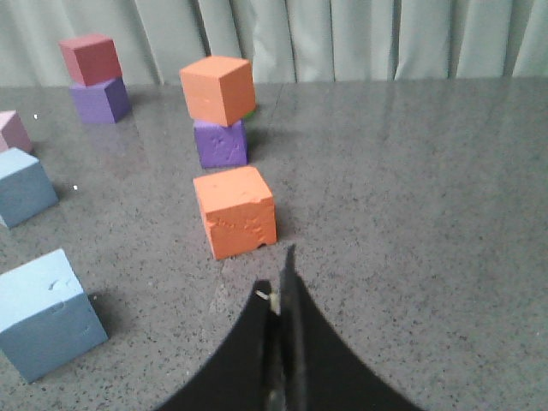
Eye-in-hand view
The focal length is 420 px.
Distance the end effector must still advance to draw even with the dented orange cube located at (235, 197)?
10.1 inches
If the jaws kept going straight ahead, would they pass within 2 inches of the dented orange cube located at (235, 197)? True or false?
false
